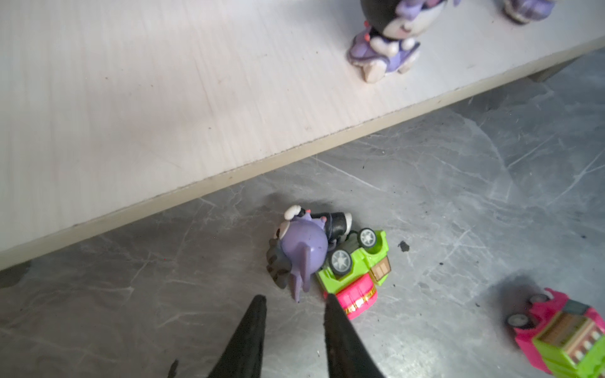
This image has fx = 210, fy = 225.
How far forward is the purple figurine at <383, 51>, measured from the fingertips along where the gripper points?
5.5 cm.

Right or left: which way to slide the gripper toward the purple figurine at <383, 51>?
Right.

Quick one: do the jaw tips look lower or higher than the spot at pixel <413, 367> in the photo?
Higher.

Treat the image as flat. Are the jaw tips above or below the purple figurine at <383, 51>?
Below.

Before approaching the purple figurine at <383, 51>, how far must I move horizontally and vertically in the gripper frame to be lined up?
Right: 4.4 cm, then up: 9.5 cm.

